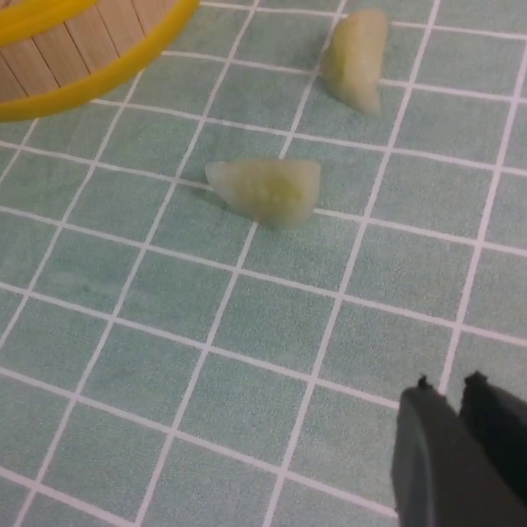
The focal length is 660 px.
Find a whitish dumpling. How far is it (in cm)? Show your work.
Pixel: (269, 187)
Edges: (263, 159), (263, 224)
Span in the image = 224 - 159 = 65 px
Actual span ~ 3.0 cm
Distance = focal length * actual span / span in the image = 660 * 3.0 / 65 = 30.5 cm
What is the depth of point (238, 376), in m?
0.28
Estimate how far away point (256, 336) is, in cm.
29.1
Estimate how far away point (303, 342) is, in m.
0.28
